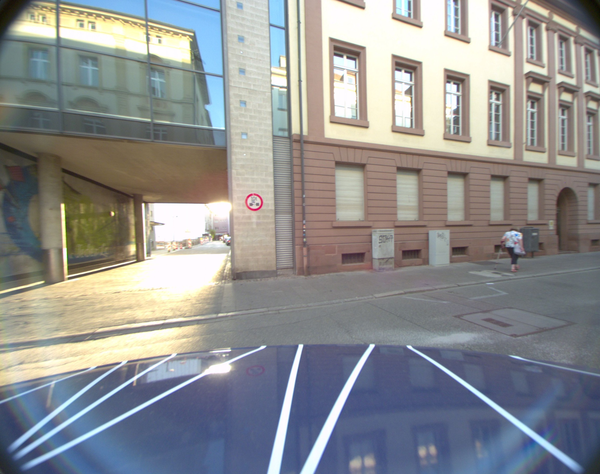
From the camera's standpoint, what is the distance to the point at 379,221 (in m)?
7.99

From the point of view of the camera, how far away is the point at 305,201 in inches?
281

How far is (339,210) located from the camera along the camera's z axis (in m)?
7.77

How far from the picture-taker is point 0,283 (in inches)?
235

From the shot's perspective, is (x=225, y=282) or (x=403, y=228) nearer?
(x=225, y=282)

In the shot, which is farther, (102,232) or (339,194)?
(102,232)

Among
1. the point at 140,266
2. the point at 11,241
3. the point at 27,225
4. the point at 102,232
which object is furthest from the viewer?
the point at 140,266

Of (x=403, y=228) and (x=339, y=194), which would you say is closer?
(x=339, y=194)

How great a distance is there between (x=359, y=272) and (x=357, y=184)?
329 cm

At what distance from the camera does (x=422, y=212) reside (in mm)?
8738

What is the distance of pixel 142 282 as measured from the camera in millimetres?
7429

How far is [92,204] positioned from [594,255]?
26.1 metres

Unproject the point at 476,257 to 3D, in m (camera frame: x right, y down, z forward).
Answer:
(7.90, 0.84, 9.52)

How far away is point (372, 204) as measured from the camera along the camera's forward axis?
25.9 feet

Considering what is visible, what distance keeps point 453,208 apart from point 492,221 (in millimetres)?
2312

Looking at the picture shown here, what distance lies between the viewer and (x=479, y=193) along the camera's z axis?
958 cm

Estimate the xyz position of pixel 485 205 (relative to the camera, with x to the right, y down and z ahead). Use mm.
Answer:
(8513, -1571, 9715)

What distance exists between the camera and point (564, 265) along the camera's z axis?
30.0ft

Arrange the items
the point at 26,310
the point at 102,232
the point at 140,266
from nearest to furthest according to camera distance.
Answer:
the point at 26,310 → the point at 102,232 → the point at 140,266

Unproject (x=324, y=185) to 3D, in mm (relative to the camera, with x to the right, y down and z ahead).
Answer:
(819, -1880, 7331)

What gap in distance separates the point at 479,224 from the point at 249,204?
1023 cm

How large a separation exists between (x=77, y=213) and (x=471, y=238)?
17199mm

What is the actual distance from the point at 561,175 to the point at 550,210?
216 centimetres
